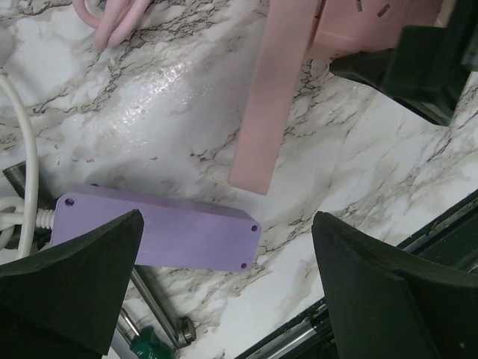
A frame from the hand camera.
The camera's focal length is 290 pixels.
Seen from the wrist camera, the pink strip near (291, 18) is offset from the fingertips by 3.6 cm to the right.
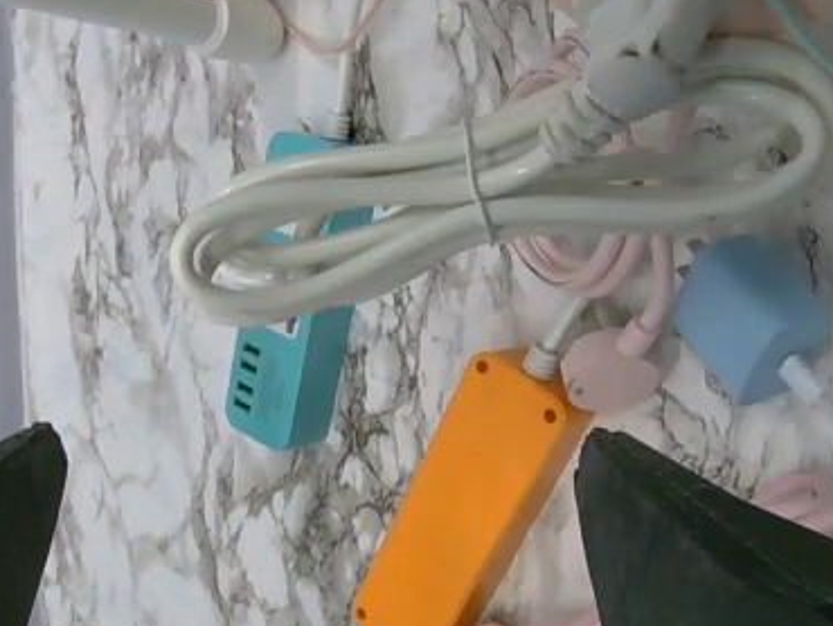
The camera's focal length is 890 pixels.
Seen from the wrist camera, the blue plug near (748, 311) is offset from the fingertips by 13.9 cm to the right.
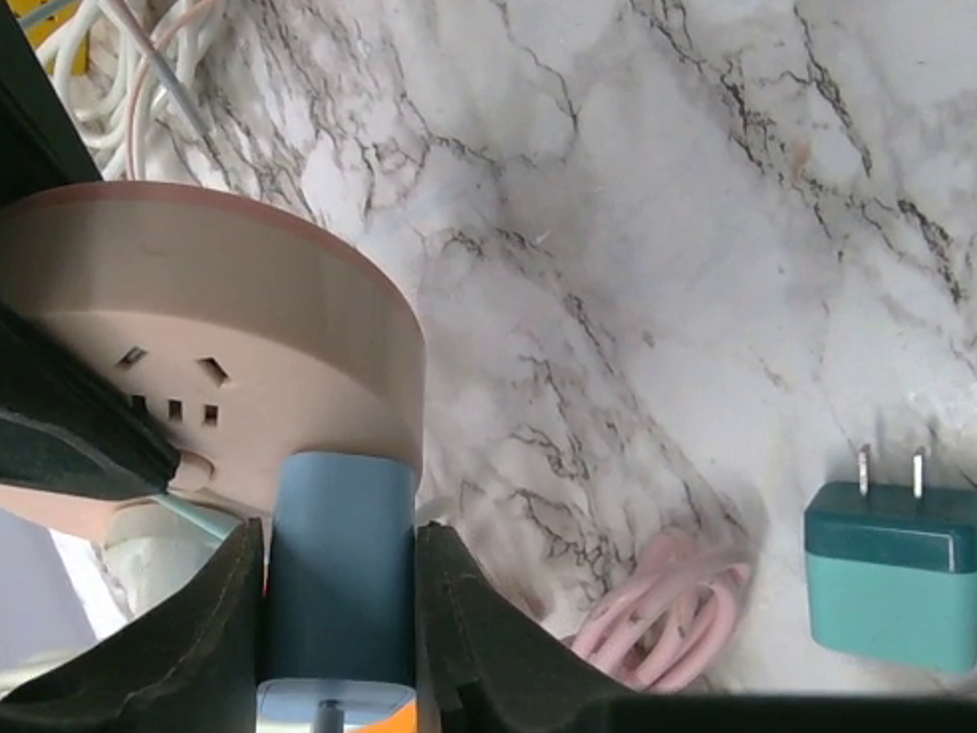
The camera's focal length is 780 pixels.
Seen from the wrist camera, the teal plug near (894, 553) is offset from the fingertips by 14.1 cm to the right.
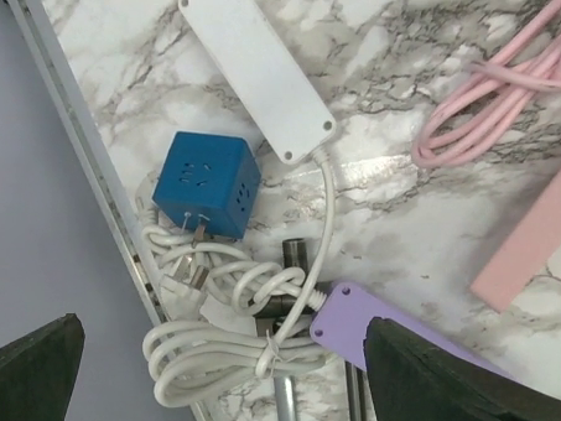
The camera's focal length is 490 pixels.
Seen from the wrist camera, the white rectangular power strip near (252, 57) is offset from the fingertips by 1.1 cm to the right.
